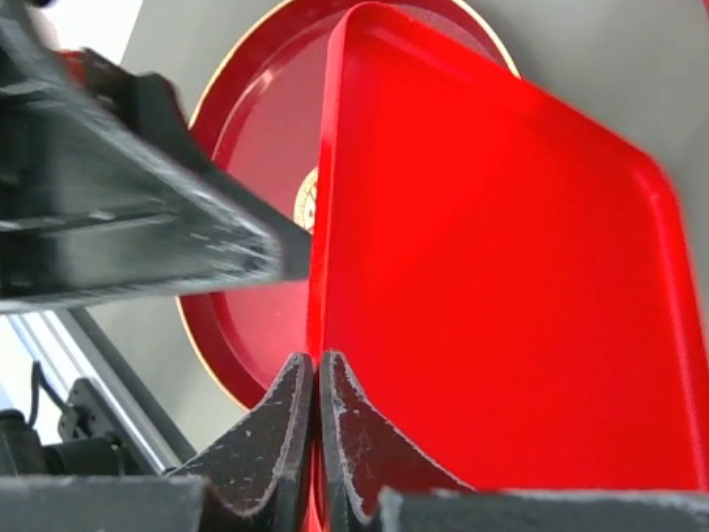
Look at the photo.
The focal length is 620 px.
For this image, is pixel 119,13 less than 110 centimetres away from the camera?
Yes
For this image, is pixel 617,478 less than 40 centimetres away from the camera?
Yes
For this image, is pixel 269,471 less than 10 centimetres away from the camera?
Yes
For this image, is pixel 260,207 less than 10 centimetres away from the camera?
No
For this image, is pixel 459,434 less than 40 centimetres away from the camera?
Yes
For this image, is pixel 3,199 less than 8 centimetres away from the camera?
No
